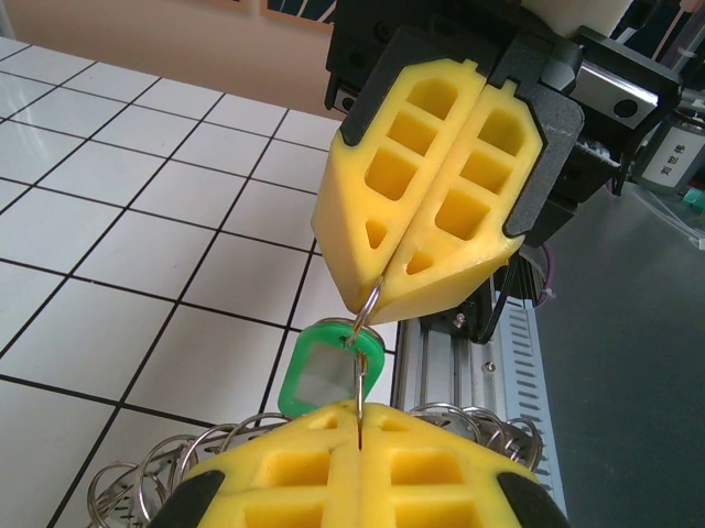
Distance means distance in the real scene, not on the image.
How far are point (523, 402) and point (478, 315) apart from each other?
8.8 centimetres

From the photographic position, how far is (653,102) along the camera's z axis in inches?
4.92

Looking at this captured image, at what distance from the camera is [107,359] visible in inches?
13.27

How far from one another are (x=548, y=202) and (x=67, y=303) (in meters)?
0.38

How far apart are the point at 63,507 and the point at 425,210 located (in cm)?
30.3

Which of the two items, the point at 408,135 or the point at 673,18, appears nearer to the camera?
the point at 408,135

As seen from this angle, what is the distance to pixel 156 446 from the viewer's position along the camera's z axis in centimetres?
29.0

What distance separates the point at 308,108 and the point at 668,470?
655 mm

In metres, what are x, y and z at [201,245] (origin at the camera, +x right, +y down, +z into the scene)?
(-0.150, -0.021, 0.437)

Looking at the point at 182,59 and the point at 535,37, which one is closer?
the point at 535,37

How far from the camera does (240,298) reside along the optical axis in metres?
0.40

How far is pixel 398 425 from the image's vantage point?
0.08 metres

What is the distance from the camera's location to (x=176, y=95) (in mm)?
631

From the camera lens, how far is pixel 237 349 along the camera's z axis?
1.196 feet

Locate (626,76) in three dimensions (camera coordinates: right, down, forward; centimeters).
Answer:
(8.1, -5.6, 12.6)

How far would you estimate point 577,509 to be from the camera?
1.057 ft

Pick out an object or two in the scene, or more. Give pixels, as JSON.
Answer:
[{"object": "green key", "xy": [328, 375]}]

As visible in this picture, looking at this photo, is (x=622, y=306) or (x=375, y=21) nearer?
(x=375, y=21)
